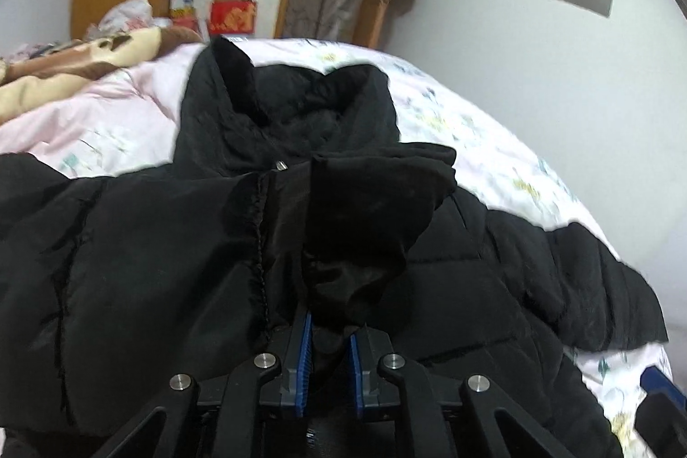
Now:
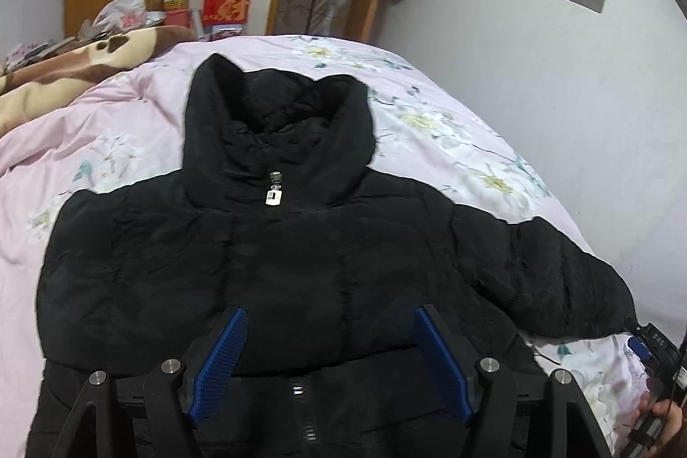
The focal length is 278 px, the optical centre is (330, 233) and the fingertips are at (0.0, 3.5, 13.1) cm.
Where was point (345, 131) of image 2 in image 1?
[363, 122]
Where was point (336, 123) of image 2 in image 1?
[353, 114]
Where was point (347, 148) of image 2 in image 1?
[367, 139]
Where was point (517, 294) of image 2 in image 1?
[566, 306]
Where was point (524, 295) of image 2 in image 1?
[573, 307]
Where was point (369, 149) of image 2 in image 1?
[393, 140]
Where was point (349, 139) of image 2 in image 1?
[368, 129]
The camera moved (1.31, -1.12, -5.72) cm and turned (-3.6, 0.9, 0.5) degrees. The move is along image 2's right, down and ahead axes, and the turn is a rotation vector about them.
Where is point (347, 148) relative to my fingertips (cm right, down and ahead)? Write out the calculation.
Match in image 1: (367, 139)
Lens distortion: small
Without the rotation = (367, 139) rotated by (3.6, -0.9, -0.5) degrees = (362, 119)
Parallax in y = 119 − 148 = -29 px
Pixels from centre = 119 − 233 = -114 px
Depth = (focal length × move down − pixels from centre × move ahead) / parallax = (278 × (-1.12) − (-114) × (-5.72)) / (-29) = (-311.36 − 652.08) / (-29) = -963.44 / (-29) = 33.2 cm
Right of the camera ≈ 2.1 cm
Down from the camera ≈ -10.5 cm
From the fingertips = (right, down, depth) − fingertips = (2.1, -10.5, 33.2) − (0.0, 3.5, 13.1) = (2.1, -14.0, 20.1) cm
Between the fingers? no
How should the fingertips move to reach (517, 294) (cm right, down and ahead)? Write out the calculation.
Match in image 1: (566, 306)
Lens distortion: too large to triangulate
Depth ≈ 25.2 cm
Right of the camera ≈ 20.7 cm
Down from the camera ≈ 6.7 cm
From the fingertips = (right, down, depth) − fingertips = (20.7, 6.7, 25.2) − (0.0, 3.5, 13.1) = (20.7, 3.2, 12.1) cm
Between the fingers? no
